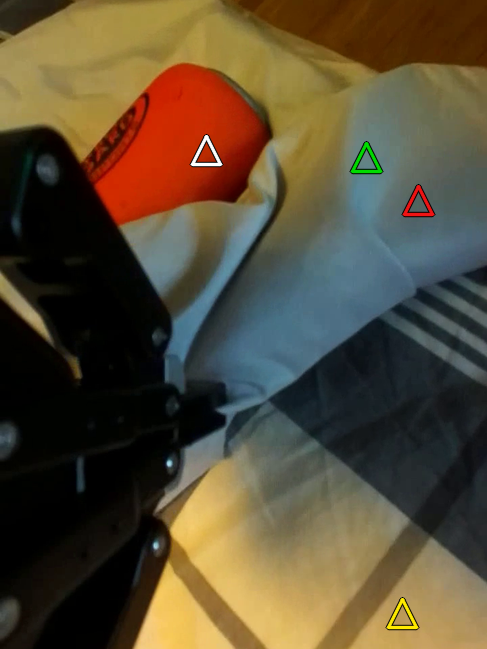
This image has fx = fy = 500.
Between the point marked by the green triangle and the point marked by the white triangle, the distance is 74mm.
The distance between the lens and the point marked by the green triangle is 194mm.
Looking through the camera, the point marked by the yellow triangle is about 179mm away.
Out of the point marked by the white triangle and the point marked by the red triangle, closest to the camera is the point marked by the red triangle.
